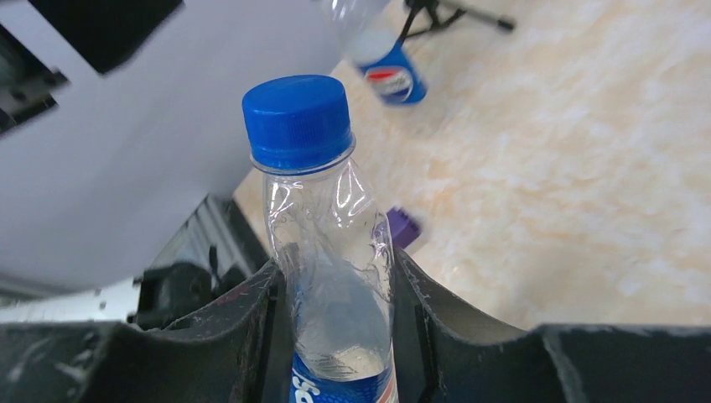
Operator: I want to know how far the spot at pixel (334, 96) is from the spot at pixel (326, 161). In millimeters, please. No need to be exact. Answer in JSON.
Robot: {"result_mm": 17}
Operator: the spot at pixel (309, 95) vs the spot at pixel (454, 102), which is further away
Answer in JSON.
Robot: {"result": "spot at pixel (454, 102)"}
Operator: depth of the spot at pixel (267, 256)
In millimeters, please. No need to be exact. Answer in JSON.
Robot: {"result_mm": 543}
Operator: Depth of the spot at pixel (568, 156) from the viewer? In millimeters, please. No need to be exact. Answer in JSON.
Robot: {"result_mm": 353}
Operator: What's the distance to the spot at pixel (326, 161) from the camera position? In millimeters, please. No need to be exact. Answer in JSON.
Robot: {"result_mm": 98}
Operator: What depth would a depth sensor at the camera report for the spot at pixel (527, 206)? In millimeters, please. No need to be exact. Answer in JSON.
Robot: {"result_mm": 355}
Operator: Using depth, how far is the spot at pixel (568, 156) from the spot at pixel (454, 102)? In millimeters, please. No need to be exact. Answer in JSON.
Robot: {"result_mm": 161}
